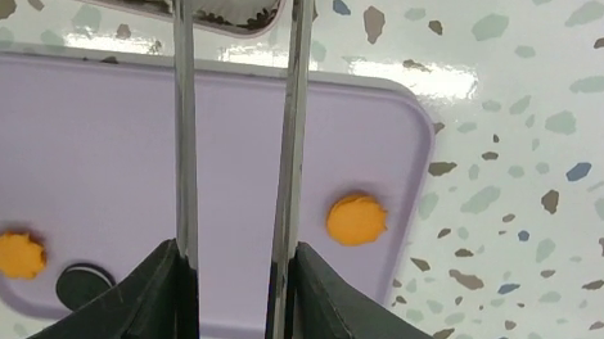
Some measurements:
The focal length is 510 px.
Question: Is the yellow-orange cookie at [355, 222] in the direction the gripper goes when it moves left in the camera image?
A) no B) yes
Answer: A

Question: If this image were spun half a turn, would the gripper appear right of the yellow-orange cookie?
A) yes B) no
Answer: A

